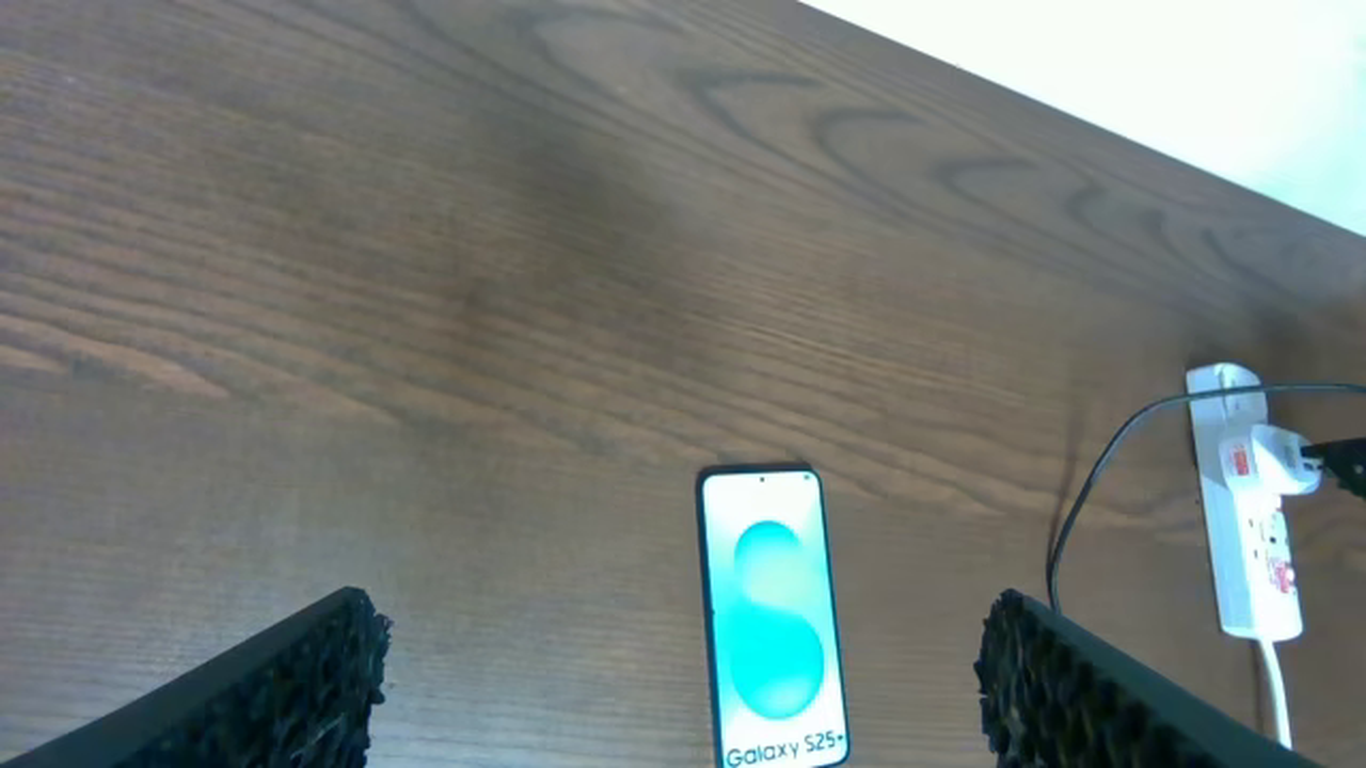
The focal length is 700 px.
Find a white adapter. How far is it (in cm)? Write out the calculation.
Location: (1253, 468)
Opposite edges: (1248, 394), (1283, 639)
Span in pixels = sqrt((1283 - 1248)**2 + (639 - 394)**2) = 247 px
True span ~ 18.0 cm
Distance from the camera = focal length * true span / span in pixels = 700 * 18.0 / 247 = 51.0 cm
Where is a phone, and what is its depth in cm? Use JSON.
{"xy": [780, 717], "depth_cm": 35.9}
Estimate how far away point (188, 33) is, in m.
0.339
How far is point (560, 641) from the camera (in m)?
0.336
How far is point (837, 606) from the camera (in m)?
0.396
